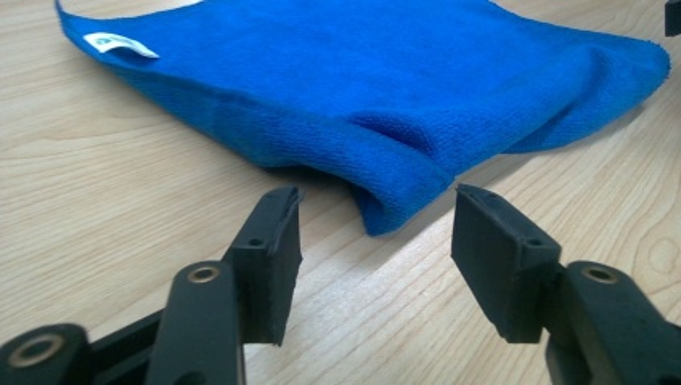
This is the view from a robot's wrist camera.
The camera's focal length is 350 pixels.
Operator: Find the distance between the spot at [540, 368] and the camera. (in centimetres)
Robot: approx. 13.4 centimetres
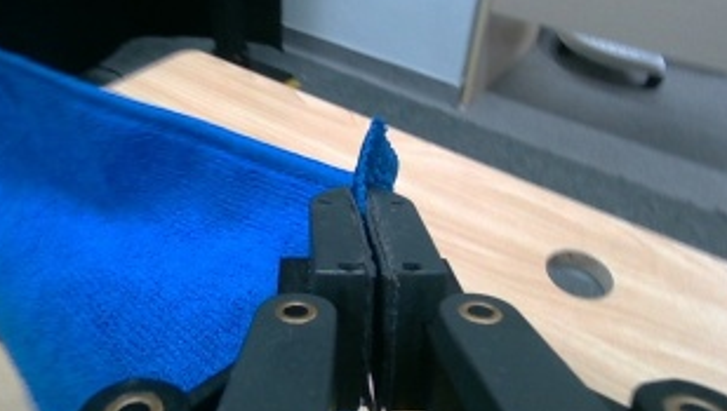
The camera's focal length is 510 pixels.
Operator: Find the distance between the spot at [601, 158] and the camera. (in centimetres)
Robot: approx. 150.3 centimetres
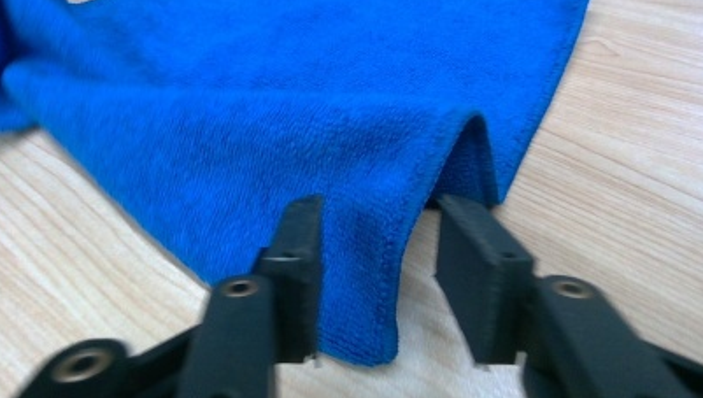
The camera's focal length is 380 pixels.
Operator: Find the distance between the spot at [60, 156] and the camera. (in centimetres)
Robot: approx. 19.2 centimetres
